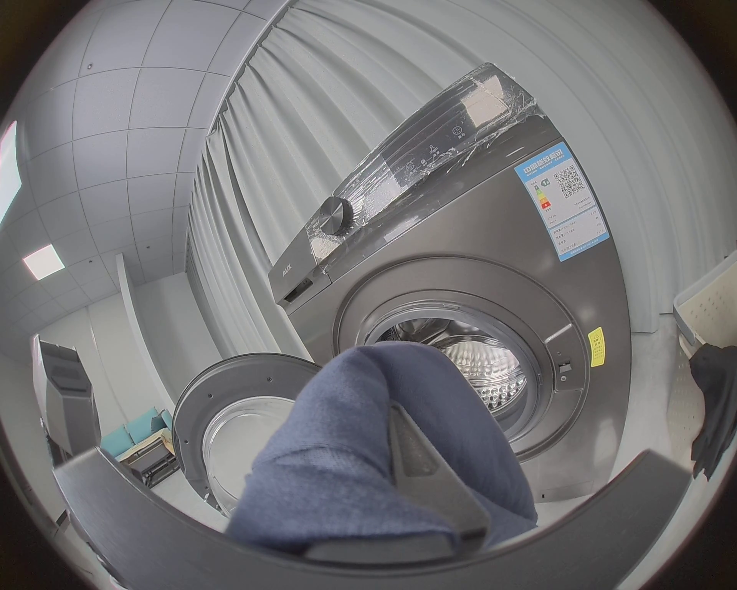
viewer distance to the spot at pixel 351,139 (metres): 0.770
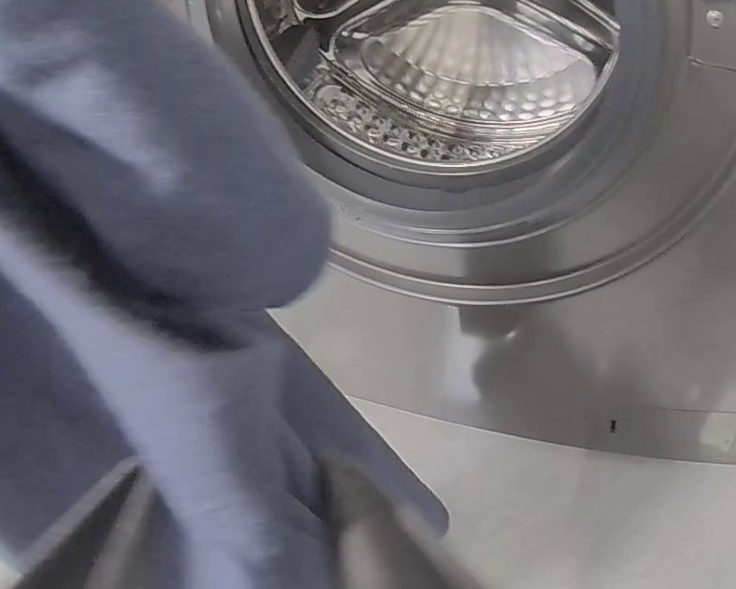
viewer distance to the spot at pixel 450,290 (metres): 0.429
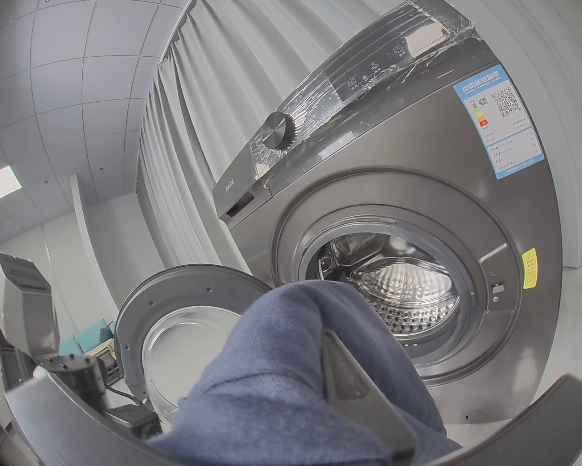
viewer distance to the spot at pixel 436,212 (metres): 0.189
